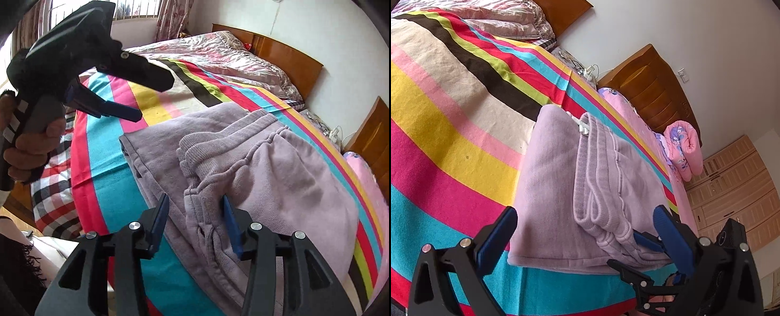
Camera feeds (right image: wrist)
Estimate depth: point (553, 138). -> About 18.4 centimeters from the camera.
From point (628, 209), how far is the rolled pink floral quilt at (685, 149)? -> About 155.5 centimeters.
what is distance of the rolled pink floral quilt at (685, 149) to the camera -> Its depth is about 142.8 centimeters.
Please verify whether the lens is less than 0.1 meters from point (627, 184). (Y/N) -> N
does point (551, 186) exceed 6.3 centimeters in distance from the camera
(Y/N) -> Y
